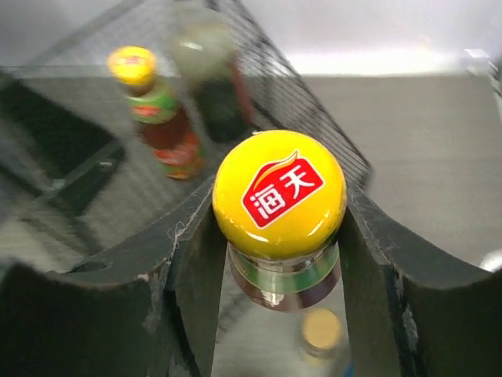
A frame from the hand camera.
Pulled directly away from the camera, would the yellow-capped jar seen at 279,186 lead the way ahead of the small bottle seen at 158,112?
No.
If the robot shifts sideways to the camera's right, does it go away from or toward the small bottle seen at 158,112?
Away from.
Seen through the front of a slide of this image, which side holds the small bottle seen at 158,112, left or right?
Left.
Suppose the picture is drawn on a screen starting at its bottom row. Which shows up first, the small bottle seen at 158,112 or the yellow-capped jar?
The yellow-capped jar.
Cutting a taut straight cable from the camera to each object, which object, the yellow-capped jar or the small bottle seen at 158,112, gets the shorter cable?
The yellow-capped jar.
